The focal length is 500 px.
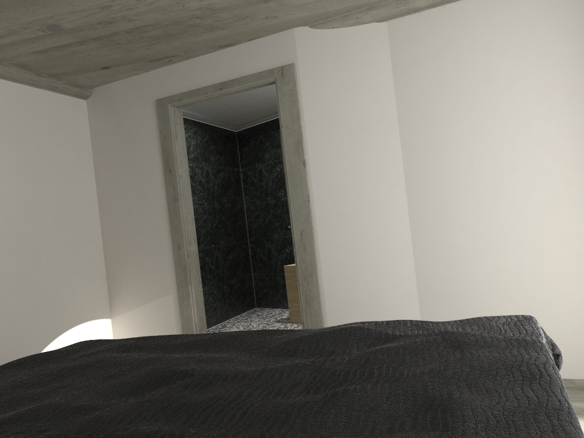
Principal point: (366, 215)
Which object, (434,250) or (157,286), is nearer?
(434,250)

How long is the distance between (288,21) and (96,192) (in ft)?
8.75

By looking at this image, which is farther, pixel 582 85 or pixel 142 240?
pixel 142 240

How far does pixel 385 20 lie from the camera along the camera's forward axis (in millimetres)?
3759

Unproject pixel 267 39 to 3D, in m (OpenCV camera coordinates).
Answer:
(-0.81, -1.43, 4.05)

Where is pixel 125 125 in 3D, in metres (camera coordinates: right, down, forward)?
(-2.29, -0.86, 4.73)

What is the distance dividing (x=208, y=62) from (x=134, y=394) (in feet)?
11.2

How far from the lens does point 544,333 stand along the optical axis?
1.94 meters

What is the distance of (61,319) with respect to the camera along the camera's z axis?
4.37m

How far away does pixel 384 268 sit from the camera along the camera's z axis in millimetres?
3823

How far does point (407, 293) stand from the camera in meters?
3.78

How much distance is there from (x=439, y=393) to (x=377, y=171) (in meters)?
2.70

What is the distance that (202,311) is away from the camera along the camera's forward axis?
4.60 m

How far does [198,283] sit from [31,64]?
2273 millimetres

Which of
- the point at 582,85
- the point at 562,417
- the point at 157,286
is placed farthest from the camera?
the point at 157,286

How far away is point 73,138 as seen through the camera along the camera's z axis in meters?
4.73

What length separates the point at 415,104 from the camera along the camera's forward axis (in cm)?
371

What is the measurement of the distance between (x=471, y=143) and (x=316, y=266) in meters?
1.52

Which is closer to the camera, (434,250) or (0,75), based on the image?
(434,250)

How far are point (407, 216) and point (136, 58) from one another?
8.74 ft

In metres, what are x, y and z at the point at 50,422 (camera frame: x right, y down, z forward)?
(-0.86, 0.56, 1.35)

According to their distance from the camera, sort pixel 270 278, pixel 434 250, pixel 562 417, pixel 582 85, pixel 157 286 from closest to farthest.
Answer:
pixel 562 417 → pixel 582 85 → pixel 434 250 → pixel 157 286 → pixel 270 278

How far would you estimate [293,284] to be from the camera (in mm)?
6268
